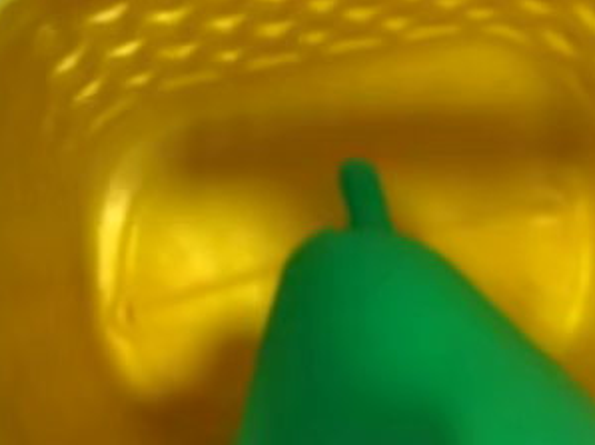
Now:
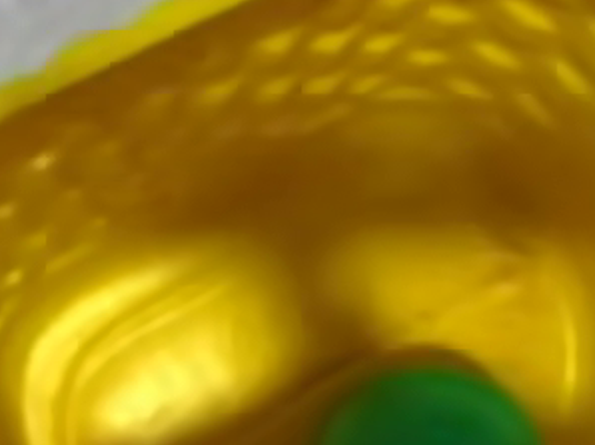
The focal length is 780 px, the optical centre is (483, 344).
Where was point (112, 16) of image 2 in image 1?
out of view
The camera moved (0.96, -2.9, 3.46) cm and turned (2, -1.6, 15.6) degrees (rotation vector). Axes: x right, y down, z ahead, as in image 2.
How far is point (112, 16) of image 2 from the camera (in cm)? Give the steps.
Same point in image 1: out of view, so can't triangulate
Estimated depth ≈ 20.0 cm
